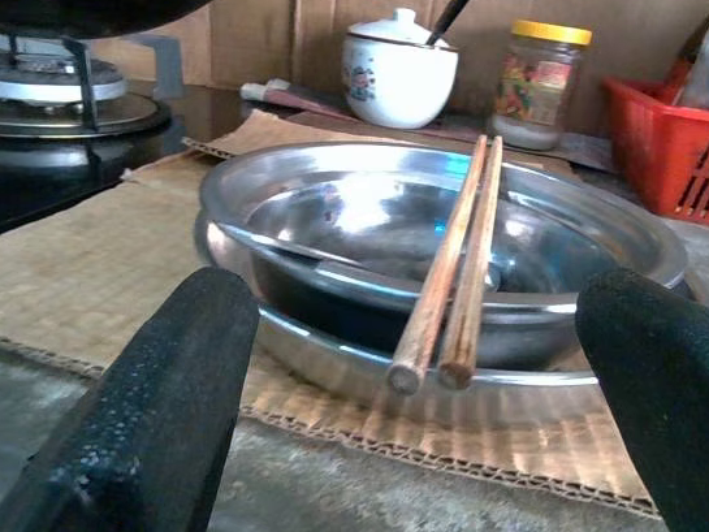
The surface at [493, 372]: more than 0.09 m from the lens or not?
Yep.
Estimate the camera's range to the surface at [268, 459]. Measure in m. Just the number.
0.145
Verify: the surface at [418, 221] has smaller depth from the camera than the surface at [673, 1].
Yep.
